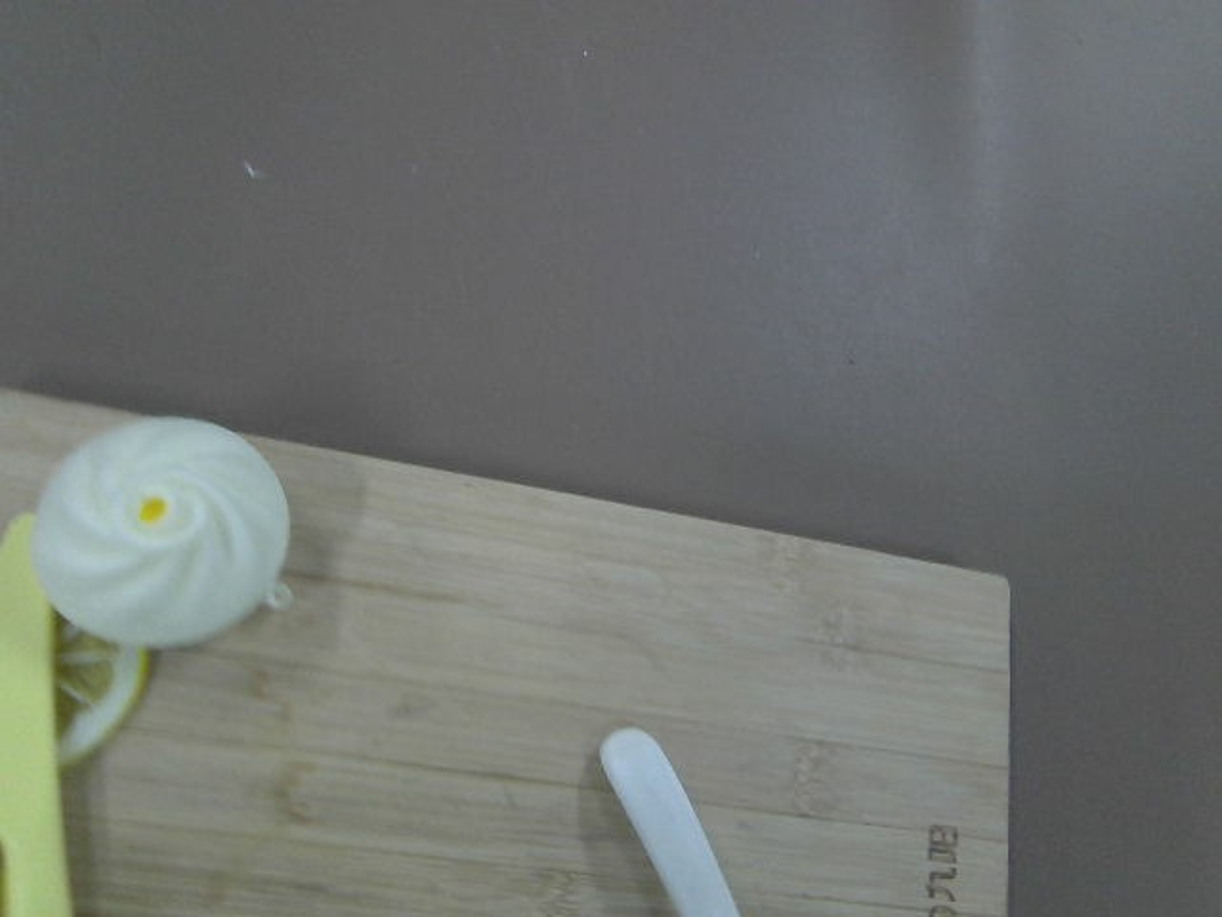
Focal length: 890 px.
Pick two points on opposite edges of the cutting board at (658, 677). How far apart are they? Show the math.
True span ~ 26.2 cm
Endpoints: (153, 677), (1007, 677)
Apparent span = 1007 - 153 = 854 px
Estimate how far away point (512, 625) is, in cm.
26.1
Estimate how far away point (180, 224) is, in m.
0.28
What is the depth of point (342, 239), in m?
0.29
